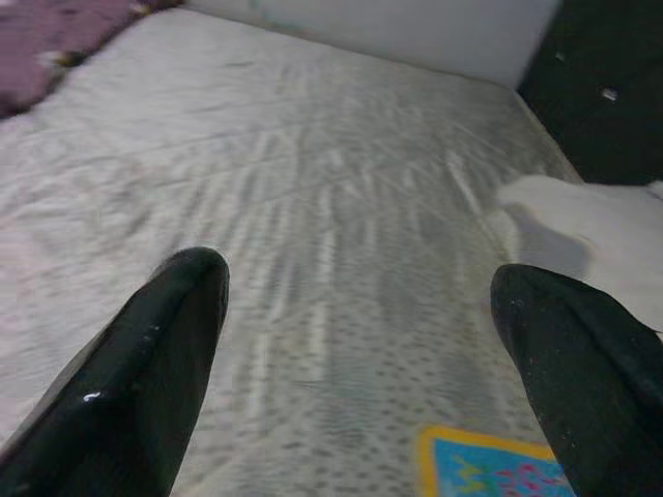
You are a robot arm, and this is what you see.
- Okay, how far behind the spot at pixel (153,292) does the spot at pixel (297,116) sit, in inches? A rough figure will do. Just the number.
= 32
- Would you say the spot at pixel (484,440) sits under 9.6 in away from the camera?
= no
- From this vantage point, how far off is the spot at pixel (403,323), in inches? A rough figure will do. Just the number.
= 21
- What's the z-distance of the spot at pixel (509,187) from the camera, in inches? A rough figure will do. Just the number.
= 29
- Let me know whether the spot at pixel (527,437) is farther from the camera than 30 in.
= no
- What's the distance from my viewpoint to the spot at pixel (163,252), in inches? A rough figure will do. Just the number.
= 21
